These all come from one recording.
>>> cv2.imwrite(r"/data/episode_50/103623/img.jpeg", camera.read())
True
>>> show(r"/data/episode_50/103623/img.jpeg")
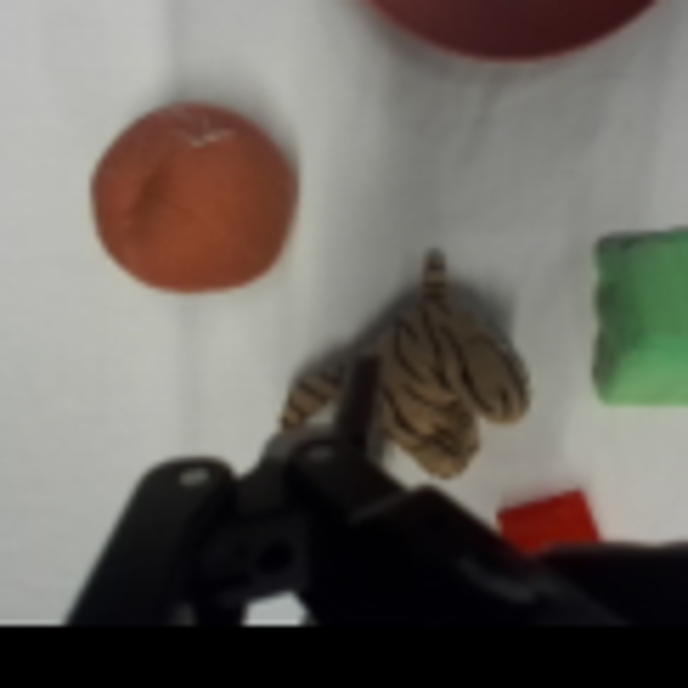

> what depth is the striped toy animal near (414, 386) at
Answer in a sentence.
From the viewpoint of this photo, the striped toy animal near (414, 386) is 35.0 cm away.
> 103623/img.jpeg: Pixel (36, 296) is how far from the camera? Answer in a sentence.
From where the picture was taken, pixel (36, 296) is about 42.2 cm away.
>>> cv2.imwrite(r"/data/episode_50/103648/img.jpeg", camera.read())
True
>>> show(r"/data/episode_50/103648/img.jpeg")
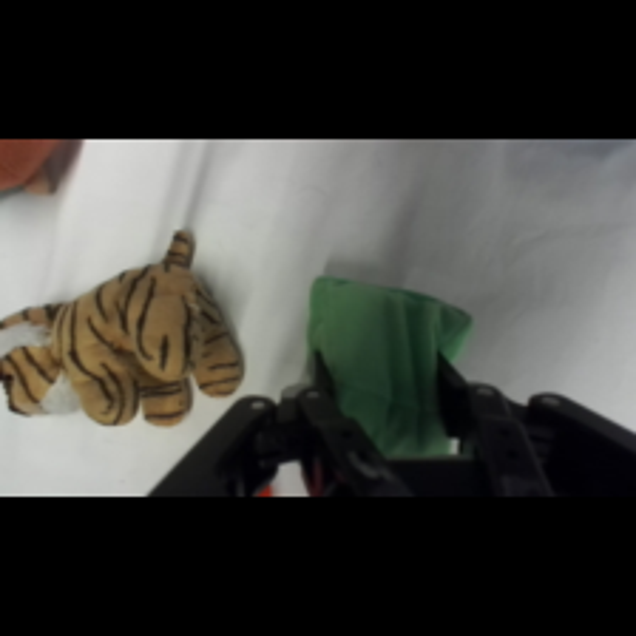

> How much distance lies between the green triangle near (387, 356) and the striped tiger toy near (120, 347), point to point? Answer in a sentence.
Going straight from the green triangle near (387, 356) to the striped tiger toy near (120, 347) covers 13.3 cm.
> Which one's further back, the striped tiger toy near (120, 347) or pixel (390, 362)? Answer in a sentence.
When the striped tiger toy near (120, 347) and pixel (390, 362) are compared by camera distance, the farther is the striped tiger toy near (120, 347).
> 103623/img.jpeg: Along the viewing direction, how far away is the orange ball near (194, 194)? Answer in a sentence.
Looking through the camera, the orange ball near (194, 194) is about 31.5 cm away.
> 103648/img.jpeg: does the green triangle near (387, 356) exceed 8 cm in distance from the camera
Yep
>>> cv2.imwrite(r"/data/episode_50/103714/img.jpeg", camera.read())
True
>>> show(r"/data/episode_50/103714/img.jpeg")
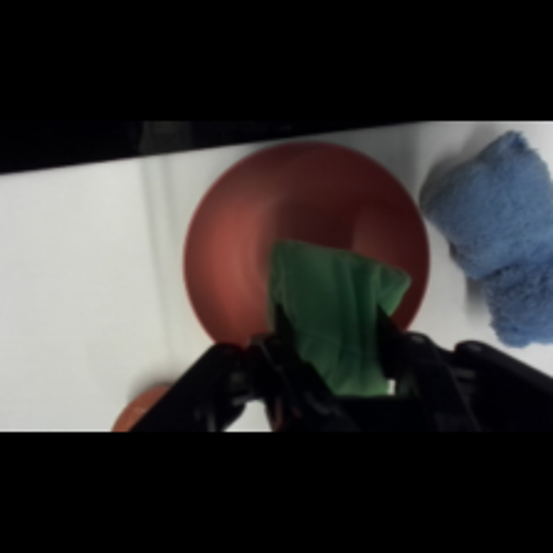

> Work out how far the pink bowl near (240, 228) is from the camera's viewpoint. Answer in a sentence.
Judging by eye, the pink bowl near (240, 228) is 26.3 cm from the camera.
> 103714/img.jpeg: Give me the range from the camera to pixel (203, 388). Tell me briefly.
Along the camera's viewing axis, pixel (203, 388) is 9.3 cm out.
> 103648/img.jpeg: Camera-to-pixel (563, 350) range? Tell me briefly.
The z-distance from the camera to pixel (563, 350) is 21.7 cm.
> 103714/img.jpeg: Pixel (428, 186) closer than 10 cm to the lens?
Nope
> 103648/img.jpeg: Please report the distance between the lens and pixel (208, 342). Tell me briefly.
Pixel (208, 342) has a depth from the camera of 20.6 cm.
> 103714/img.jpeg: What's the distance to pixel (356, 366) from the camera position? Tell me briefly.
The camera sees pixel (356, 366) at a depth of 13.3 cm.
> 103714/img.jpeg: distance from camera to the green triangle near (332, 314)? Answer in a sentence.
Along the camera's viewing axis, the green triangle near (332, 314) is 14.1 cm out.
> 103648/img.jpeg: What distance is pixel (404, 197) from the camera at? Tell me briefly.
The distance from the camera to pixel (404, 197) is 20.8 cm.
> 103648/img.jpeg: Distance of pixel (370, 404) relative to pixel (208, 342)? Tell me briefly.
The distance from pixel (208, 342) to pixel (370, 404) is 11.2 cm.
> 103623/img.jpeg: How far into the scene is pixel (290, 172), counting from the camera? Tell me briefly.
Pixel (290, 172) appears at a camera distance of 37.3 cm.
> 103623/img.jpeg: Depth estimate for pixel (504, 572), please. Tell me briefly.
The camera sees pixel (504, 572) at a depth of 7.6 cm.
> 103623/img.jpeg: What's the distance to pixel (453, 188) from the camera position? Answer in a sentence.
From where the picture was taken, pixel (453, 188) is about 36.4 cm away.
